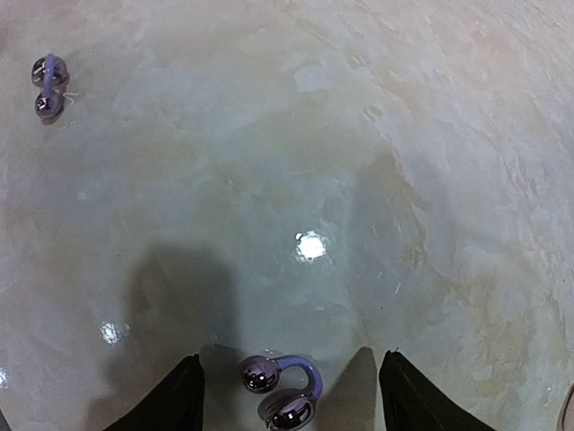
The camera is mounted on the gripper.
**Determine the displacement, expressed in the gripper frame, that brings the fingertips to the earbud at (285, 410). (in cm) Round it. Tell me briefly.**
Head 0 centimetres to the left, 1 centimetre down and 1 centimetre back.

